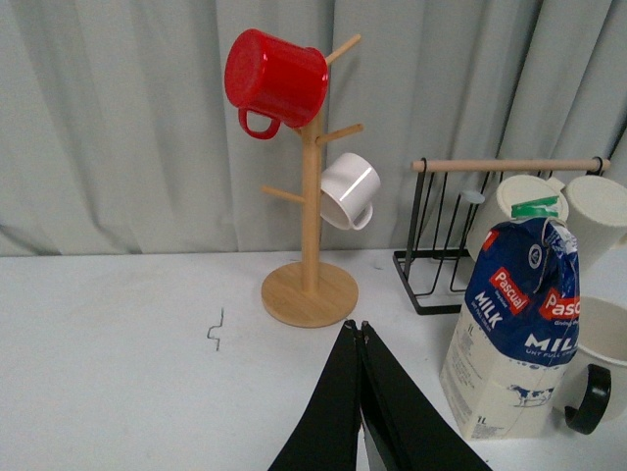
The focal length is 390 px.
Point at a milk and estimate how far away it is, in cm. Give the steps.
Position in the image: (514, 335)
Edges: (460, 314), (576, 350)
Span in the image = √((576 - 460)² + (350 - 314)²) = 121 px
Physical span ≈ 9.0 cm
Distance = focal length · physical span / span in the image = 390 · 9.0 / 121 = 29.0 cm
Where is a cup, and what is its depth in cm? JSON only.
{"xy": [600, 368], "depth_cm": 31.5}
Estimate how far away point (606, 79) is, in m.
0.467
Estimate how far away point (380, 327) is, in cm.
47.0
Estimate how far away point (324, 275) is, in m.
0.534
